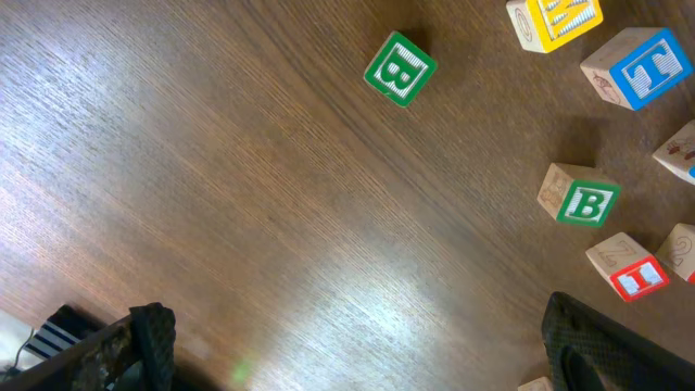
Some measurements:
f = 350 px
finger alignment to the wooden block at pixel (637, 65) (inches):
6.0 to the right, then 2.1 up
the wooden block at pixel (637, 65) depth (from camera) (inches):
7.1
